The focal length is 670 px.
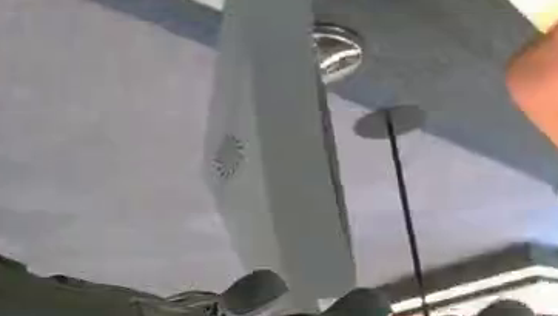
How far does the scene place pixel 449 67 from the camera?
2.273 metres

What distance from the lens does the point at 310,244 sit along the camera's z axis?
4.423ft

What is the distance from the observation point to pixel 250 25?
1494mm

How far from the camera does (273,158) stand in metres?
1.383

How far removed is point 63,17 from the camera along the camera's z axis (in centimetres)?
190.7

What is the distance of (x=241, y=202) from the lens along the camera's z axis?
4.573 feet

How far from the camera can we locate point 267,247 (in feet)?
4.290

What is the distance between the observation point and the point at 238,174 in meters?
1.419

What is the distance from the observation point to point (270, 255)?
1.299m
